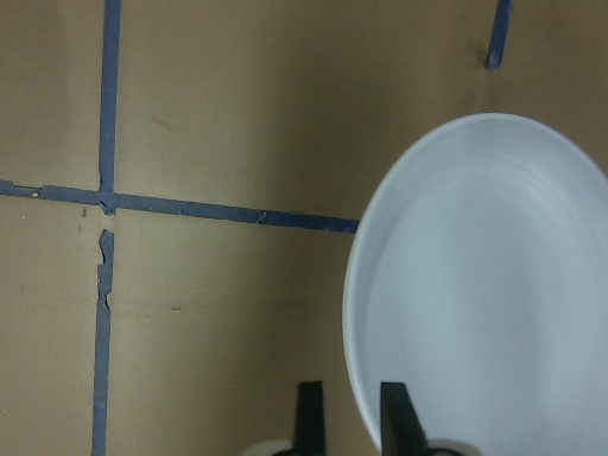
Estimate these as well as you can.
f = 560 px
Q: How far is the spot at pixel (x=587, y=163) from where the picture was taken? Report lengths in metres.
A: About 0.323 metres.
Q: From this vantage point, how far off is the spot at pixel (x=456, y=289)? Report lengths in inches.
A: Estimated at 13.3 inches.
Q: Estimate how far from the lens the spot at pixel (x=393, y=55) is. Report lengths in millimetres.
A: It's roughly 354 millimetres from the lens.
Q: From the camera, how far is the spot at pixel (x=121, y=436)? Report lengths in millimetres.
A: Somewhere near 433 millimetres.
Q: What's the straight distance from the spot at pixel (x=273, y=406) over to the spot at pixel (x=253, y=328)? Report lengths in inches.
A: Best guess: 2.7 inches.
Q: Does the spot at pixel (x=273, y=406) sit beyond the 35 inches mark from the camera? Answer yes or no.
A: No.
